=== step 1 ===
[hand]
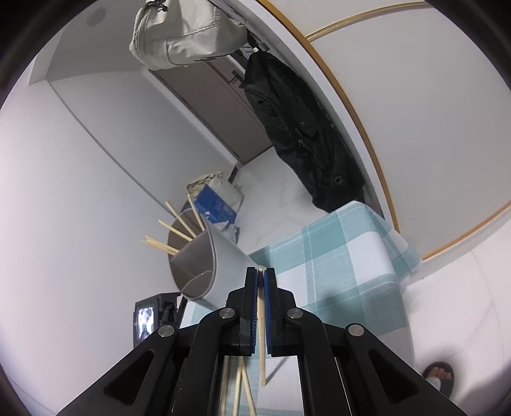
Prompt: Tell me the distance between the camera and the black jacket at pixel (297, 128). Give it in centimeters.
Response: 36.8

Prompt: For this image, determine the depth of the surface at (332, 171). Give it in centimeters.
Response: 40.8

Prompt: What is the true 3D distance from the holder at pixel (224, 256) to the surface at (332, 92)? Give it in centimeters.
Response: 25.7

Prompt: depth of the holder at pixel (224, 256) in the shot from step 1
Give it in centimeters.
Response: 25.5

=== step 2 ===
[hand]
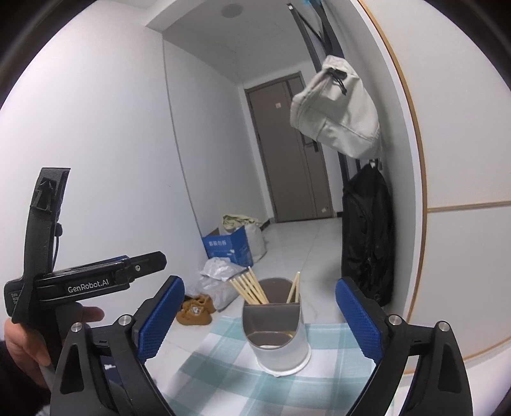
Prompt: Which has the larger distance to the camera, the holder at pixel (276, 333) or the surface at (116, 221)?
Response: surface at (116, 221)

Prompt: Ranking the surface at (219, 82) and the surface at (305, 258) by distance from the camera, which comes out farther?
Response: surface at (219, 82)

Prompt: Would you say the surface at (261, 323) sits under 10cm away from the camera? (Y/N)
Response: N

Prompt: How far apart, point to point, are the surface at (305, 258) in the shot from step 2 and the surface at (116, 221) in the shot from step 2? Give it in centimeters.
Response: 145.4

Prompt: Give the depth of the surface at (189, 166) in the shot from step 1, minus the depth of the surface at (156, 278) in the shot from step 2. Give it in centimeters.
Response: 74.8

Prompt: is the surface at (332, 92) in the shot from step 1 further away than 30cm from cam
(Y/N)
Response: N

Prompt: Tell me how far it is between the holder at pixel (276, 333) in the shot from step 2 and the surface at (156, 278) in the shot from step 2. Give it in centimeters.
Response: 111.7

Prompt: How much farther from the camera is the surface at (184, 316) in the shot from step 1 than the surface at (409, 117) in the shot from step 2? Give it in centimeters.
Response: 19.7

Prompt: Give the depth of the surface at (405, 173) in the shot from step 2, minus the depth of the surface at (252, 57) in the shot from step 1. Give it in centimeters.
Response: -5.2

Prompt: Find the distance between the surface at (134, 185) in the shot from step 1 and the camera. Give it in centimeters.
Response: 126.3

